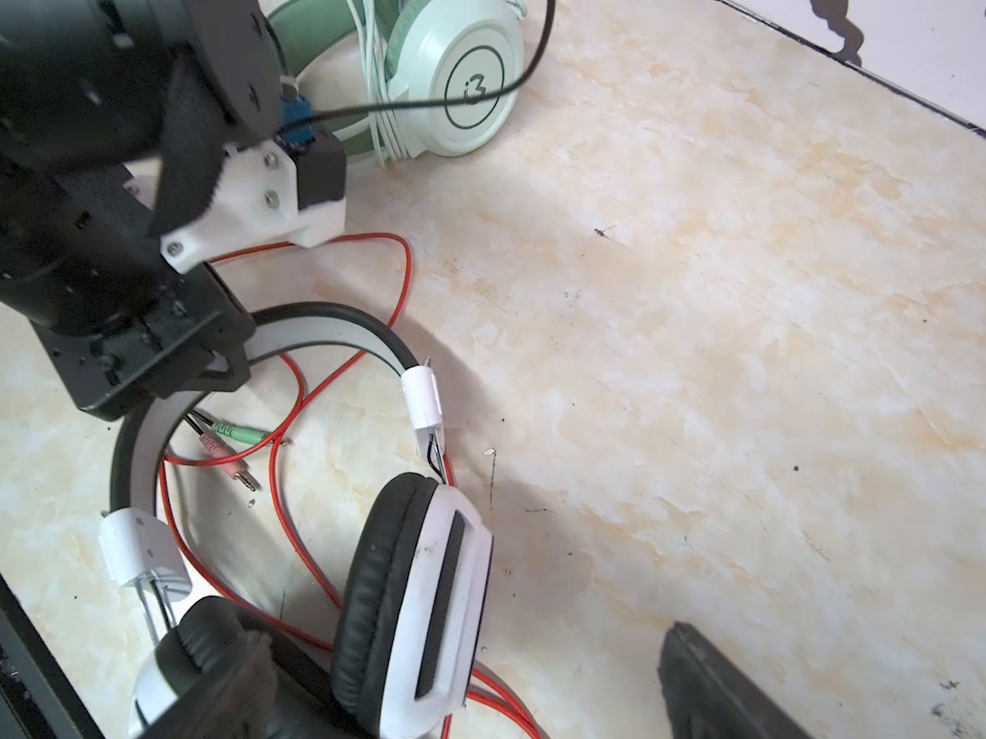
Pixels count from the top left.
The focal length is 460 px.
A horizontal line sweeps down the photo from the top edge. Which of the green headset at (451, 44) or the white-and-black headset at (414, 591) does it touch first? the green headset
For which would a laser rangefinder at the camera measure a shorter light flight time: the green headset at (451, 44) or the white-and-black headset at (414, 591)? the white-and-black headset
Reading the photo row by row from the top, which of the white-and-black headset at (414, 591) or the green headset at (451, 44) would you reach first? the green headset
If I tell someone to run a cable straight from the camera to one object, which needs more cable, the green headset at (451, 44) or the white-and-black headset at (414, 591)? the green headset
